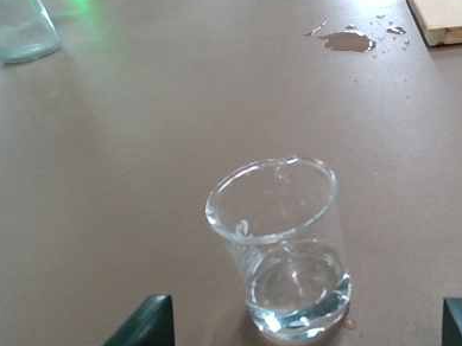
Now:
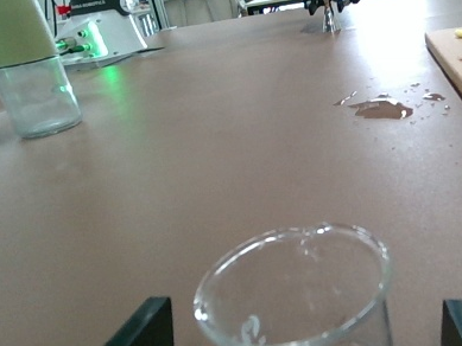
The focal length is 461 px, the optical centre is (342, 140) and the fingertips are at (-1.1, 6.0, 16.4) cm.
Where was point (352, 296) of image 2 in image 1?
[313, 206]
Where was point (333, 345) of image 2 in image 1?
[299, 237]
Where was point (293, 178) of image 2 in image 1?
[269, 110]
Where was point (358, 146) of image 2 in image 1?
[325, 78]
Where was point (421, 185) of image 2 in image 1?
[377, 118]
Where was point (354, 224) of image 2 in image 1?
[315, 158]
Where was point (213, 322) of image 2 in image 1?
[219, 224]
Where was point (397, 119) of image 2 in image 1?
[361, 52]
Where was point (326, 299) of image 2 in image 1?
[295, 208]
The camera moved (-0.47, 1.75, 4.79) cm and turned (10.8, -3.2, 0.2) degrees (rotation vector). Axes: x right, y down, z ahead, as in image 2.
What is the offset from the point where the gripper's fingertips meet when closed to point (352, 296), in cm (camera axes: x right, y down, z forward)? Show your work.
Same point in image 1: (313, 206)
Lens distortion: small, but the shift is too small to rely on once the turn is undone
Depth by eye ~ 19.0 cm
Right of the camera = (x - centre x) * depth / focal length = (352 - 342) * 19.0 / 461 = 0.4 cm
Down from the camera = (y - centre y) * depth / focal length = (296 - 140) * 19.0 / 461 = 6.4 cm
From the fingertips = (right, down, depth) - fingertips = (0.4, 6.4, 19.0) - (-1.1, 6.0, 16.4) = (1.5, 0.4, 2.6) cm
Between the fingers? no
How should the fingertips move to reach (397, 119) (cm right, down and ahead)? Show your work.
Same point in image 1: (361, 52)
Lens distortion: small
With the camera's turn undone = (361, 52) rotated by (-10.8, 3.2, -0.2) degrees = (386, 140)
Shift in y = 140 - 119 = 21 px
Pixels from centre = 140 - 140 = 0 px
Depth = (focal length * move down - pixels from centre * move ahead) / shift = (461 * 1.75 - 0 * 4.79) / 21 = (806.75 - 0) / 21 = 806.75 / 21 = 38.4 cm
Right of the camera = (x - centre x) * depth / focal length = (397 - 342) * 38.4 / 461 = 4.6 cm
Down from the camera = (y - centre y) * depth / focal length = (119 - 140) * 38.4 / 461 = -1.7 cm
From the fingertips = (right, down, depth) - fingertips = (4.6, -1.7, 38.4) - (-1.1, 6.0, 16.4) = (5.7, -7.7, 22.0) cm
Between the fingers? no
